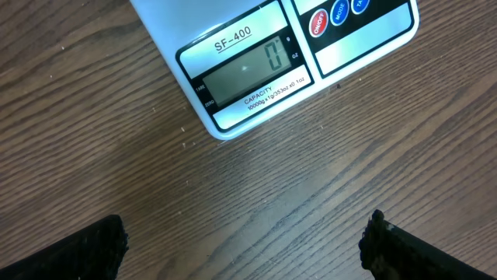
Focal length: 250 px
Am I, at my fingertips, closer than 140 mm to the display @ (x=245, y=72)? yes
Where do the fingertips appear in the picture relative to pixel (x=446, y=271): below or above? above
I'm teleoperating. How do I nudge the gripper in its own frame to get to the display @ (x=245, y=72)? left by 1 mm / up by 42 mm / forward by 82 mm
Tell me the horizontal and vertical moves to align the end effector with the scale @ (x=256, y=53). right by 5 mm / up by 53 mm
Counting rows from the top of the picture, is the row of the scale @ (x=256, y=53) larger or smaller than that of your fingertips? smaller
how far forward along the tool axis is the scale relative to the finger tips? 85 mm
